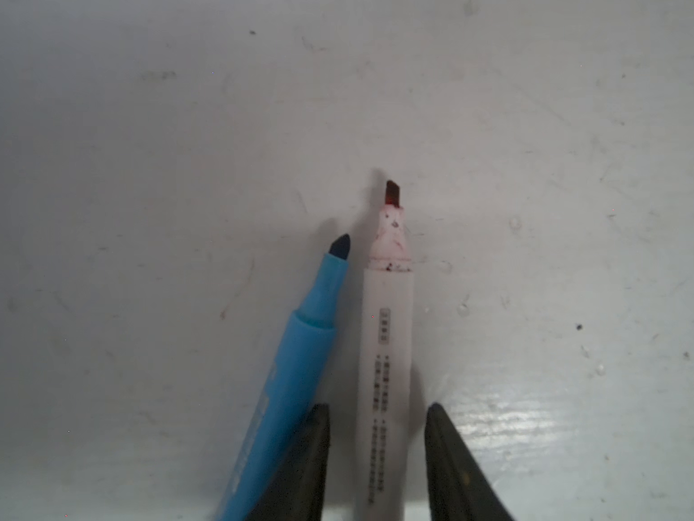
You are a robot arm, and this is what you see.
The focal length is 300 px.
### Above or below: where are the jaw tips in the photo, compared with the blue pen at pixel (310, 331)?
below

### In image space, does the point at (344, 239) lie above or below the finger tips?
above

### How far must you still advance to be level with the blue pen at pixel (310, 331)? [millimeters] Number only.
6

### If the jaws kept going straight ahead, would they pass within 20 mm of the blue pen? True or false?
false

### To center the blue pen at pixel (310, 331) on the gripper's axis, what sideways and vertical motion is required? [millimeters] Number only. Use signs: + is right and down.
[-19, -28]

